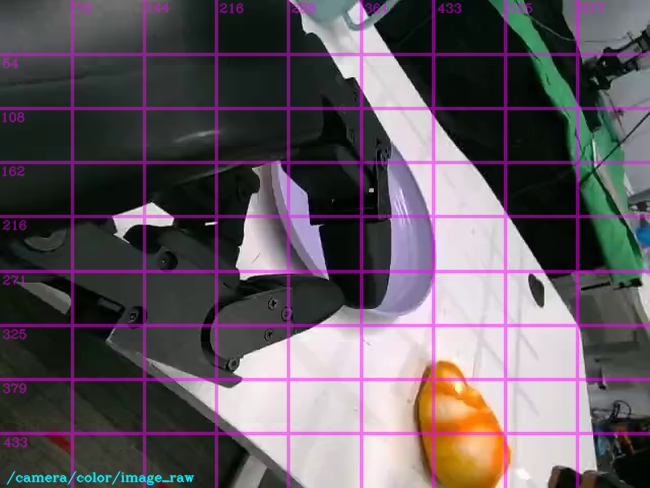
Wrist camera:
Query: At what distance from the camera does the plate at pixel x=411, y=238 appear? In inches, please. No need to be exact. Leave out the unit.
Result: 16
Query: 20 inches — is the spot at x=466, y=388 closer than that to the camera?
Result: yes
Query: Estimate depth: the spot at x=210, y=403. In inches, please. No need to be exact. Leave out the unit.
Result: 9
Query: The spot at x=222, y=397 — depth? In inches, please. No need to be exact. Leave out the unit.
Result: 9
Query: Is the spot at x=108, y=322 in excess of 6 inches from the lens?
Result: no
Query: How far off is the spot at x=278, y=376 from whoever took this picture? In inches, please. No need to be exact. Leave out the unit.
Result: 10
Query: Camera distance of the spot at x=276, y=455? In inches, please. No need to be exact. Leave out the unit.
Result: 9
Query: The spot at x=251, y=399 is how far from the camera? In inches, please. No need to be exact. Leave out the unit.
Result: 9
